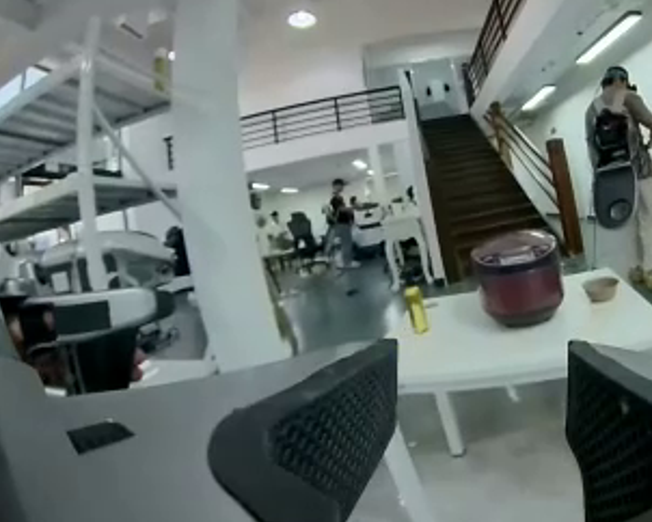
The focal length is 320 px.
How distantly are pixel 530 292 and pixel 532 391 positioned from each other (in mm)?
1159

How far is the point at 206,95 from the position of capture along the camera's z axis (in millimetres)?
1428

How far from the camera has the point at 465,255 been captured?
3.356 m

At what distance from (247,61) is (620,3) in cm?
788.6

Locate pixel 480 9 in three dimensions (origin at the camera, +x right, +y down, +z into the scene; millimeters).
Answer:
(3130, -5925, 5621)

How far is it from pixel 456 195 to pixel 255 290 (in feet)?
11.273

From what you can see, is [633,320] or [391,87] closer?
[633,320]

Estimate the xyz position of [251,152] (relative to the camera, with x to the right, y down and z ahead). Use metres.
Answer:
(-1.777, -2.358, 7.556)

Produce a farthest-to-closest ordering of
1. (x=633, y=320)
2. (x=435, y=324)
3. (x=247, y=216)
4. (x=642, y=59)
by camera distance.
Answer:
(x=642, y=59) → (x=247, y=216) → (x=435, y=324) → (x=633, y=320)

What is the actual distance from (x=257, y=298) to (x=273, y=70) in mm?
7422

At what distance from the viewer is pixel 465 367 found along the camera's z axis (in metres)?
0.716

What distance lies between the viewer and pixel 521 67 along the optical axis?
299.3 cm

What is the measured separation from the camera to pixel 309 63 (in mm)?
7179

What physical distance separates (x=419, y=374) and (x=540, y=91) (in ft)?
16.618

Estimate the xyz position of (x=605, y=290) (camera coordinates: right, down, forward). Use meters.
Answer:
(0.753, 0.125, 0.696)

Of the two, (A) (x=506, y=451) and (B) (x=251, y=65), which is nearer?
(A) (x=506, y=451)

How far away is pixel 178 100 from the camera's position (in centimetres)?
144.6

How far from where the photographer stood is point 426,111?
775.2cm

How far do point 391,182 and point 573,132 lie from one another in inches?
159.46

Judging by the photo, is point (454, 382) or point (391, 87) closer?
point (454, 382)

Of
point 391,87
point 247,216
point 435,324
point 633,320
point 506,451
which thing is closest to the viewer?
point 633,320

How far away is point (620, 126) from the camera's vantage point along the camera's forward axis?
50.83 inches

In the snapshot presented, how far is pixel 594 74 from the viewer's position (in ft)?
9.234
